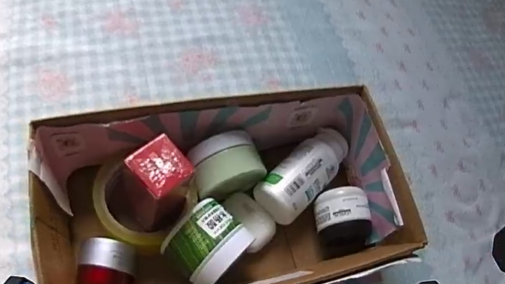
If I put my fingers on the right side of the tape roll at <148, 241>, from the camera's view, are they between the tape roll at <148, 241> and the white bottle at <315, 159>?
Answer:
Yes.
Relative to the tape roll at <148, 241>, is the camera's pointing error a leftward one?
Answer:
No.
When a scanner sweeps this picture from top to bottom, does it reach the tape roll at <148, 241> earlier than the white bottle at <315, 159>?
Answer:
No.
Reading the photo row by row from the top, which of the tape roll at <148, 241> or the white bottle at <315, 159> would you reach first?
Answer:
The white bottle.
